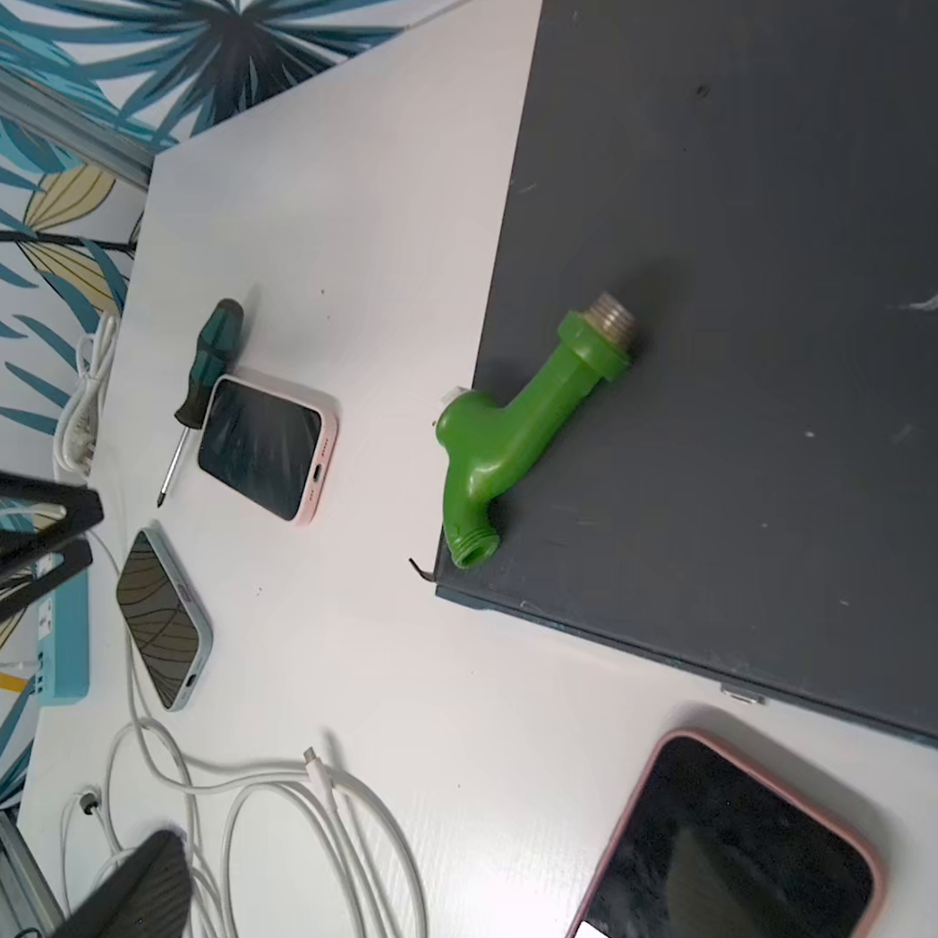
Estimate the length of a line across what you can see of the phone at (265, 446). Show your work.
Physical size ≈ 7.7 cm
Edges: (250, 499), (282, 387)
Apparent size = √((282 - 250)² + (499 - 387)²) = 116 px
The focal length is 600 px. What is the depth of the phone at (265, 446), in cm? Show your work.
Depth = focal length · physical size / apparent size = 600 · 7.7 / 116 = 39.8 cm
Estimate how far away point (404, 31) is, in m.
0.425
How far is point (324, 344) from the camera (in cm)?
41.5
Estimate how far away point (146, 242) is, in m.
0.640
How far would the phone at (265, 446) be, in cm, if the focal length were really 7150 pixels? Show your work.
Depth = focal length · physical size / apparent size = 7150 · 7.7 / 116 = 474.6 cm
